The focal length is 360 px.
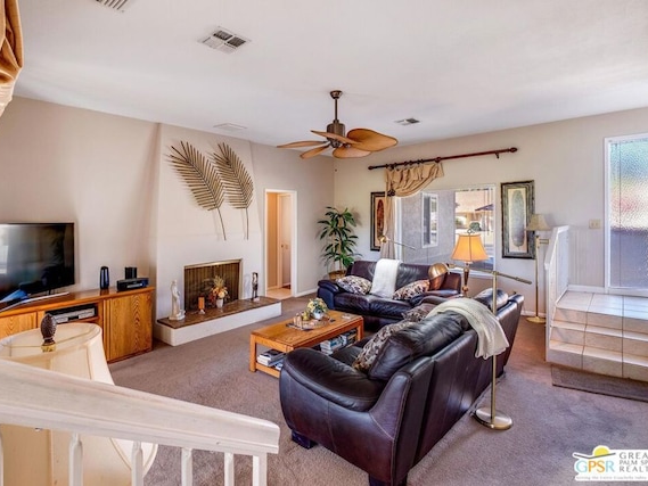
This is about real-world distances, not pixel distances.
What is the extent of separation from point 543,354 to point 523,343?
362mm

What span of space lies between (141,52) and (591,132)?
532cm

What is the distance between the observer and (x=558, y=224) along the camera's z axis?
5.06 m

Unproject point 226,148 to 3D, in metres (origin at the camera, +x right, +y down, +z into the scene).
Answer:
(-1.50, -1.44, 5.42)

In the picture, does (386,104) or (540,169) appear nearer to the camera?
(386,104)

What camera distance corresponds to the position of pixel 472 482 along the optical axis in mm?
2092

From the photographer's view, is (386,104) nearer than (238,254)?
Yes

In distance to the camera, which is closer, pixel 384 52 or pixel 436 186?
pixel 384 52

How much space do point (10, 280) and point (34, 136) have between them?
5.16ft

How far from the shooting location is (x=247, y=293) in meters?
5.75

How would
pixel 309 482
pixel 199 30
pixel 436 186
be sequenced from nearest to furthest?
1. pixel 309 482
2. pixel 199 30
3. pixel 436 186

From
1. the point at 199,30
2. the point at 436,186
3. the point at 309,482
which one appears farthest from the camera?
the point at 436,186

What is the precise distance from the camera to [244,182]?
18.4 feet

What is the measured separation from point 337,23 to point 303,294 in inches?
203

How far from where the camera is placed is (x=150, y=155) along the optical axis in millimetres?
4715

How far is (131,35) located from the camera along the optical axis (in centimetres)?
253

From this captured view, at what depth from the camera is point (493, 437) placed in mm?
2505

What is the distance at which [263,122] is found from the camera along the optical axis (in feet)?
15.6

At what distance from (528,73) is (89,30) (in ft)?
11.8

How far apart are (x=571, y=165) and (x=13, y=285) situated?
659 cm

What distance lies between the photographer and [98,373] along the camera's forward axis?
0.83 metres

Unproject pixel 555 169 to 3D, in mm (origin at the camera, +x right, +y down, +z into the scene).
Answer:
(3184, -1023, 5067)

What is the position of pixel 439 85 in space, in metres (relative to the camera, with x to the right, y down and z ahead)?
(1.13, -1.56, 3.60)
